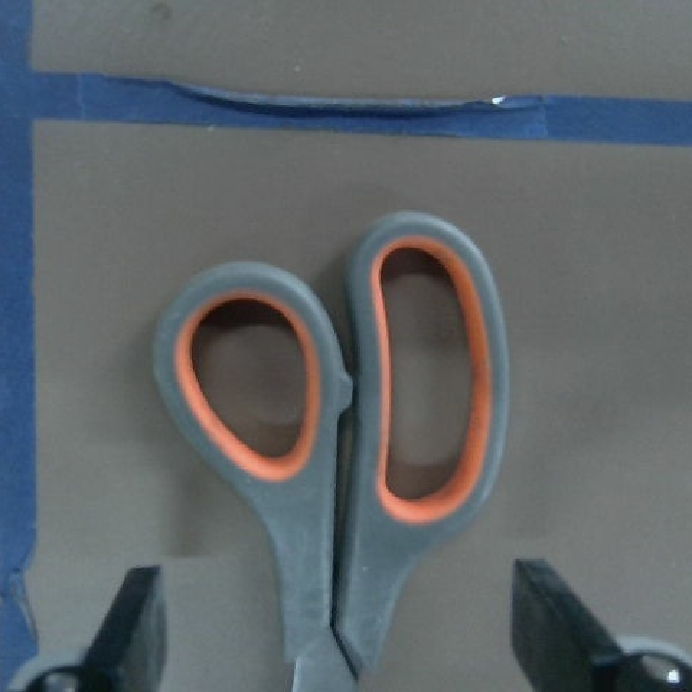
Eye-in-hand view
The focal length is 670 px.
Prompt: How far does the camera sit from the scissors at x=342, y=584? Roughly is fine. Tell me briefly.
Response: About 6 inches.

